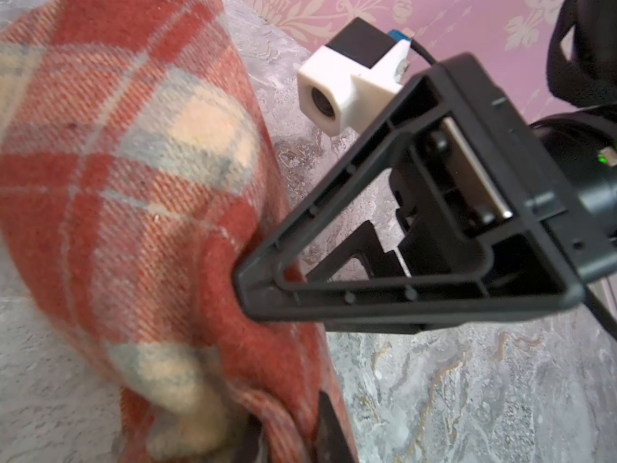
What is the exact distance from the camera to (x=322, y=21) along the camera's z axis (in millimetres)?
403

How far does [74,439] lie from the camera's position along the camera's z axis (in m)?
0.121

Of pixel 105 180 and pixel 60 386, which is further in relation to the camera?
pixel 60 386

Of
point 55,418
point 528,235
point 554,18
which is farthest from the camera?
point 554,18

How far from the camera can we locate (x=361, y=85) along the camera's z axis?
6.29 inches

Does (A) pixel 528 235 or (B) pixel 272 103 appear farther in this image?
(B) pixel 272 103

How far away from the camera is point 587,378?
0.952ft

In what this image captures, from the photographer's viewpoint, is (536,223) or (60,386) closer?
(536,223)

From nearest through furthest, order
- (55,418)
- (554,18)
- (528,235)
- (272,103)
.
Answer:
1. (528,235)
2. (55,418)
3. (272,103)
4. (554,18)

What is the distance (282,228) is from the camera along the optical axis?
0.312 ft

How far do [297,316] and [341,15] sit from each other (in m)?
0.411

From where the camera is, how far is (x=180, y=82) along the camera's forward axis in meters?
0.101

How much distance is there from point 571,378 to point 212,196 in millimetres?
337

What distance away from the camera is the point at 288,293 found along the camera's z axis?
0.092 m

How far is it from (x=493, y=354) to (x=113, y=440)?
0.839ft

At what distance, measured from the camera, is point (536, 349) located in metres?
0.279

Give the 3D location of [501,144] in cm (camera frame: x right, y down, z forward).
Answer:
(5.2, -2.2, 8.8)

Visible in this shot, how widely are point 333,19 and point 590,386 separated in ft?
1.462

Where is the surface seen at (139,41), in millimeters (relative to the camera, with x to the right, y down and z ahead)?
(-56, -59, 101)

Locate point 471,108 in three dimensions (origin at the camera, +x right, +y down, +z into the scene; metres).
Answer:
(0.047, -0.033, 0.093)

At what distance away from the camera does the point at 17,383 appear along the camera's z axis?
12.1 centimetres

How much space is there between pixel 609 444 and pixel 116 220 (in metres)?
0.375

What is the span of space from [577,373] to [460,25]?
347 mm
